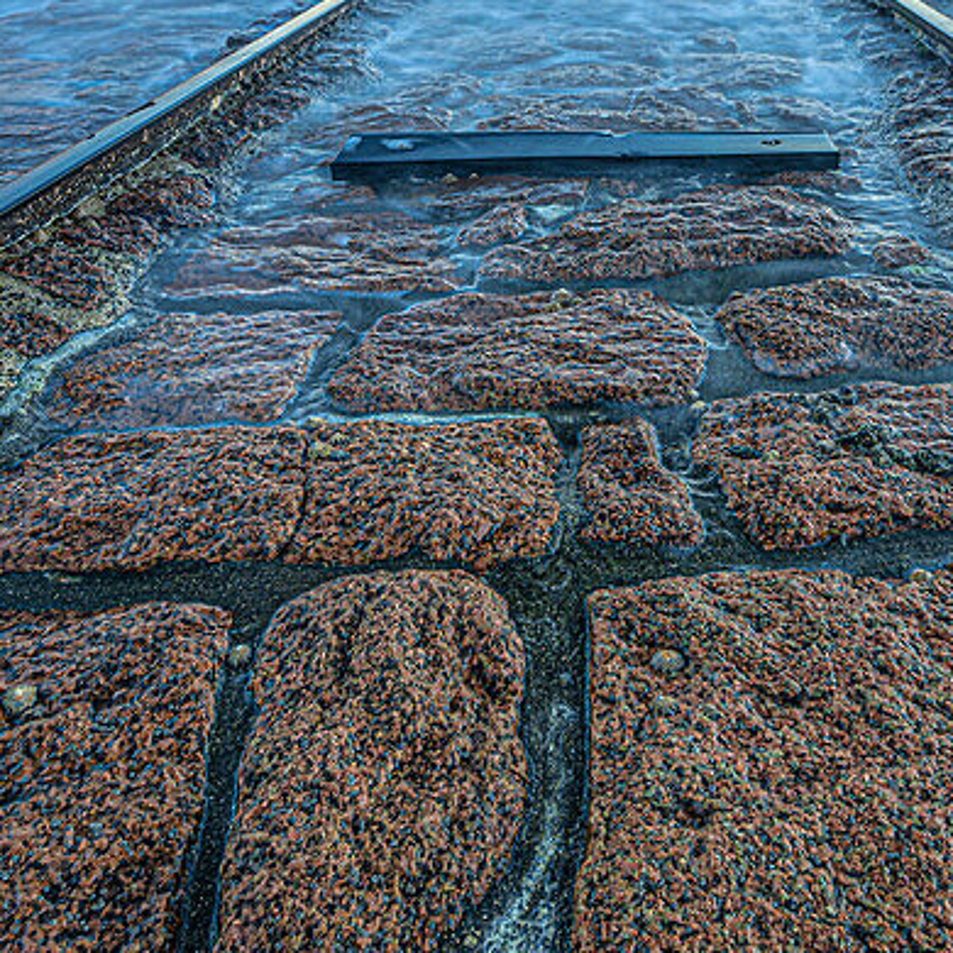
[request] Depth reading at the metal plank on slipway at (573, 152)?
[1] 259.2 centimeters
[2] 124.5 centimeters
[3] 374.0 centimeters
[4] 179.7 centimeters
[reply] [4]
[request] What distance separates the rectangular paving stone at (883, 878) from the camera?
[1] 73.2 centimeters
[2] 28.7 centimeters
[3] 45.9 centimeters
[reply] [1]
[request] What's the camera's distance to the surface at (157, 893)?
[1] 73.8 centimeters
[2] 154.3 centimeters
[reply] [1]
